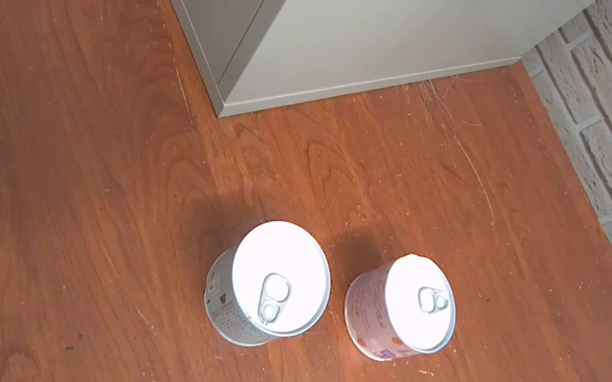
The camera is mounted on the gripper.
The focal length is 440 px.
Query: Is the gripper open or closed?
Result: Can't tell; no gripper is visible.
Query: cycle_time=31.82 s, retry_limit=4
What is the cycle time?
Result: The cycle time is 31.82 seconds.
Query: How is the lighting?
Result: Bright, with the can lids overexposed.
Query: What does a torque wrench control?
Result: How tightly a fastener is turned.
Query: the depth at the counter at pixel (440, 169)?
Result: 53.1 cm
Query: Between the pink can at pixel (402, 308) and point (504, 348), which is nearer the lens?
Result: The pink can at pixel (402, 308)
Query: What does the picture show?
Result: Two pull-tab cans stand on a reddish-brown wood-grain surface near a pale grey boxy object, with a brick-patterned wall in the corner.
